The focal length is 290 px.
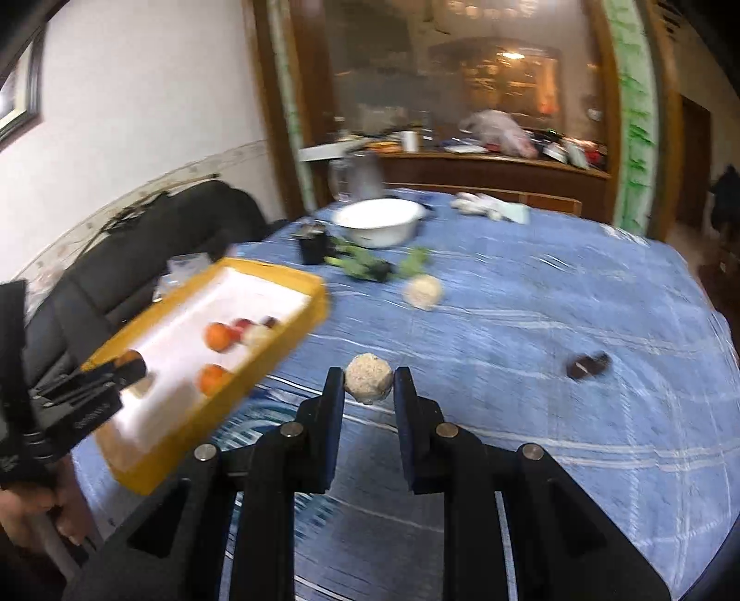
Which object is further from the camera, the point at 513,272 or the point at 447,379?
the point at 513,272

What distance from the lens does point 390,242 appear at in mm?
454

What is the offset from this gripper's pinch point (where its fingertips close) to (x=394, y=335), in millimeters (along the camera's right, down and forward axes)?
(28, -4, 170)

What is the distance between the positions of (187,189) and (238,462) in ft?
4.426

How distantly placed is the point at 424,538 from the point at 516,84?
1.190m

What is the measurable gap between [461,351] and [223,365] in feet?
0.847

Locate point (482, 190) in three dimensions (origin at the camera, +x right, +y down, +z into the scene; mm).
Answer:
(378, -373, 818)

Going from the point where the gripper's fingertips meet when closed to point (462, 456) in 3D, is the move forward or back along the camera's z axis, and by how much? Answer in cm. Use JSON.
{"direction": "back", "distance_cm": 6.7}

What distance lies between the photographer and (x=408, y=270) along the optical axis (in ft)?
1.258

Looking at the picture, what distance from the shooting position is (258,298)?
1.285ft

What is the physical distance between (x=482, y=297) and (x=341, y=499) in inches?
10.63

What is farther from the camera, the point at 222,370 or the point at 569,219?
the point at 569,219

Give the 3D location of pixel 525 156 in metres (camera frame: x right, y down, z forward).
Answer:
(0.500, -0.469, 0.707)

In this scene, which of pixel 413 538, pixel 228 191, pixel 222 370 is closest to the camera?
pixel 413 538

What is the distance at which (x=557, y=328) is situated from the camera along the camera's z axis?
26.5 centimetres

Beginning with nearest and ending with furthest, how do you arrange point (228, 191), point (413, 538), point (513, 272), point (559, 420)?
point (413, 538)
point (559, 420)
point (513, 272)
point (228, 191)

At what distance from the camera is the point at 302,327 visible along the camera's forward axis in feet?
1.003

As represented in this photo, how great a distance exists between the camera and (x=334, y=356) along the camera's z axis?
28.8 cm

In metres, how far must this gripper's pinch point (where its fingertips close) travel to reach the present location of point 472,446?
0.069

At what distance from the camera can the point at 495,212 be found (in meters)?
0.498

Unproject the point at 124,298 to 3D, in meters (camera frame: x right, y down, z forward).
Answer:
(-0.881, -0.024, 0.758)

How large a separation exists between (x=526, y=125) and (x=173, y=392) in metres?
1.186

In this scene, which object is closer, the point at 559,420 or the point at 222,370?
the point at 559,420

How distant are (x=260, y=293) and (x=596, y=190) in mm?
982

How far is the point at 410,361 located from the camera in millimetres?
268

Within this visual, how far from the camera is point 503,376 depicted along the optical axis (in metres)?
0.234

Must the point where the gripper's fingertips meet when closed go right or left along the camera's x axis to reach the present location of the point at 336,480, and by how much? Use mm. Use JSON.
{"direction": "left", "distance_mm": 24}
